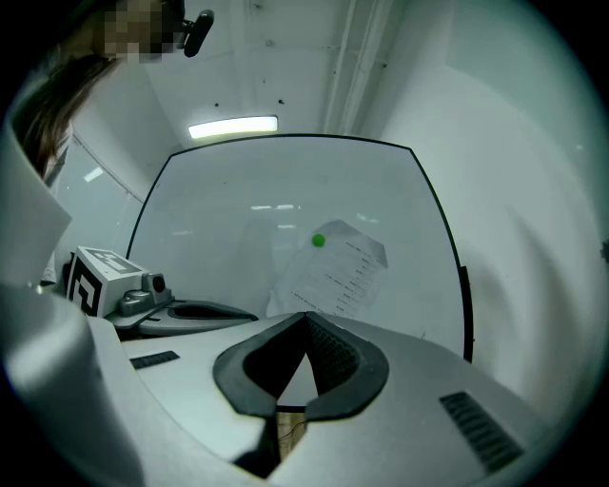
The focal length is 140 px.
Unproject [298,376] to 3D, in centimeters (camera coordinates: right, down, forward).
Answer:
(-1.7, 30.0, 25.2)

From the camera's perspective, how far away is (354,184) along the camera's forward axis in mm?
431

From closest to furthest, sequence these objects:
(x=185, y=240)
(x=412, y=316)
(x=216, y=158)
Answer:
(x=412, y=316) < (x=185, y=240) < (x=216, y=158)

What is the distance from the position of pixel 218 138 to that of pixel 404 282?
2863mm

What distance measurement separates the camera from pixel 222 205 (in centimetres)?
39.7

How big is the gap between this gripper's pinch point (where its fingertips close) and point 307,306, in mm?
220

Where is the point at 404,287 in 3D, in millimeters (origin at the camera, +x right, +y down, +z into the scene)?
(257, 118, 321)

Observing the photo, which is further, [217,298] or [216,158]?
[216,158]

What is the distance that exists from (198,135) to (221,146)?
5.485 ft

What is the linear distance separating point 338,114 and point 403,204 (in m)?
2.176

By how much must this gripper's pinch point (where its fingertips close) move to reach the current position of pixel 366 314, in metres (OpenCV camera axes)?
(0.150, 0.116, 0.194)

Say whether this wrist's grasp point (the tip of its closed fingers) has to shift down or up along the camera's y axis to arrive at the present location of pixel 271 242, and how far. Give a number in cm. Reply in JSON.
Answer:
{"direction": "up", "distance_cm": 5.4}

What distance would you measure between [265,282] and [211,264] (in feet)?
0.510

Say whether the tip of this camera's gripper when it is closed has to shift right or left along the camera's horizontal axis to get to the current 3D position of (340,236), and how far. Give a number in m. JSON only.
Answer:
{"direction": "right", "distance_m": 0.096}

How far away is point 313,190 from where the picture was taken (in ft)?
1.367

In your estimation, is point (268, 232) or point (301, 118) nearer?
point (268, 232)

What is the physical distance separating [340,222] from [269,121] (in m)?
1.744

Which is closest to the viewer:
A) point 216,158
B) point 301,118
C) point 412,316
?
point 412,316

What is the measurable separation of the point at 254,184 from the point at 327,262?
1.077 feet

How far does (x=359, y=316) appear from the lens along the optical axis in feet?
0.982

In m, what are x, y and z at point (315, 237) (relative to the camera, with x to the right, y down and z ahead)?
(0.024, -0.013, 0.362)

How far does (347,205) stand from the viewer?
1.315 ft

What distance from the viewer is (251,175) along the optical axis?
0.437m

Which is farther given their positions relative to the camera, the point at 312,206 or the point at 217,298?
the point at 312,206

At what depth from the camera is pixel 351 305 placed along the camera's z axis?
1.009ft

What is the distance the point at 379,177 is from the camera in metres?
0.446

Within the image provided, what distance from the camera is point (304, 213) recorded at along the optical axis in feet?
1.276
